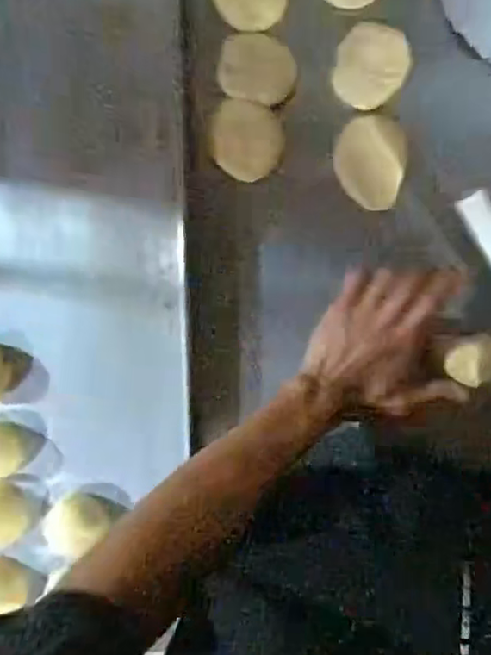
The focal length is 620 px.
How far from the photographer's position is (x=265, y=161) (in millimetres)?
571

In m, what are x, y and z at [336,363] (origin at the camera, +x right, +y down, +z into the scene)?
(0.077, 0.030, 0.519)

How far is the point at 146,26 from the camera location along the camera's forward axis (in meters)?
0.567

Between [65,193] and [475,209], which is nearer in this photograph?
[475,209]

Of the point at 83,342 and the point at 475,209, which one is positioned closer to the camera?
the point at 475,209

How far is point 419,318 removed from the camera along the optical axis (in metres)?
0.518

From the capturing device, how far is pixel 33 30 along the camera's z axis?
1.958 feet

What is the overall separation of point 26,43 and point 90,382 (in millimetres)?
326

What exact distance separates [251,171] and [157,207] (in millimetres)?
94

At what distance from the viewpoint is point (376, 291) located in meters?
0.531

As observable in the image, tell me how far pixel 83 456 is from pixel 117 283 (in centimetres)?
16.8

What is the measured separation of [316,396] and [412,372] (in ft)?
0.281

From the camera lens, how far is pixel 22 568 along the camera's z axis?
0.594 m

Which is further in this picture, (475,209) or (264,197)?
(264,197)

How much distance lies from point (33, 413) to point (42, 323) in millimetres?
86

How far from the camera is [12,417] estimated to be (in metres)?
0.605

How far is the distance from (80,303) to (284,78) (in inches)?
11.11

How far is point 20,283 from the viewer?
0.605 metres

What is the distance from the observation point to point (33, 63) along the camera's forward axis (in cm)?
60.1

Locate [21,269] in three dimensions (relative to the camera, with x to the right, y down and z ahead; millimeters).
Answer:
(-211, -55, 606)

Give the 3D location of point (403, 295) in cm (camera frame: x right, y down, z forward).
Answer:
(13.5, -2.8, 52.4)
